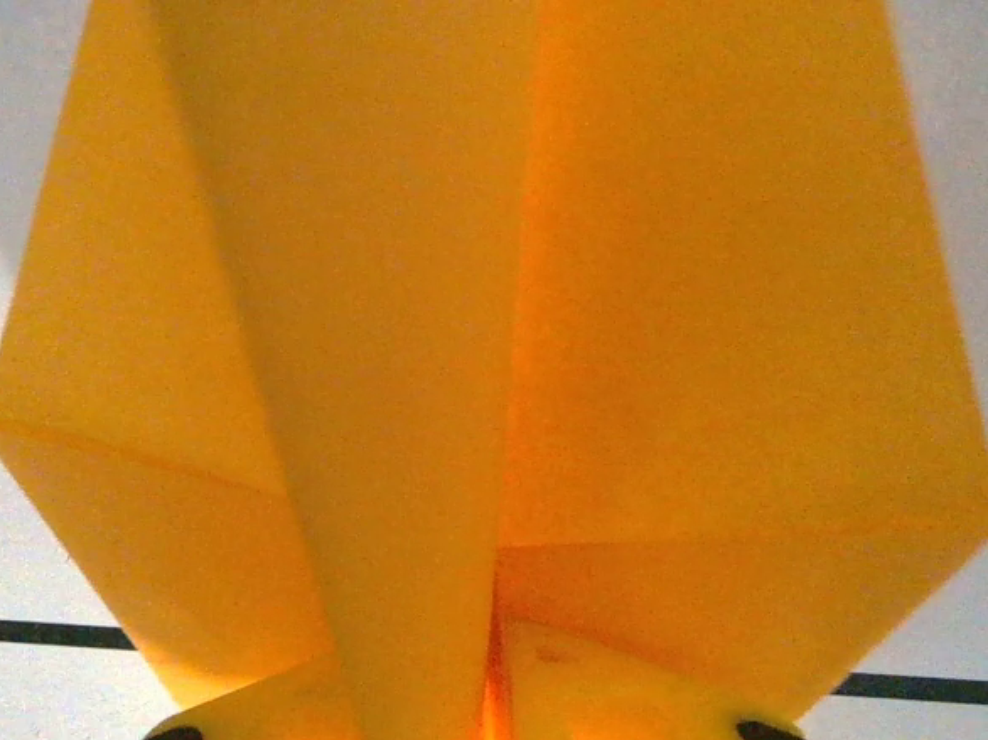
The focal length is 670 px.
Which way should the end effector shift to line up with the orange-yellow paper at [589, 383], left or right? right
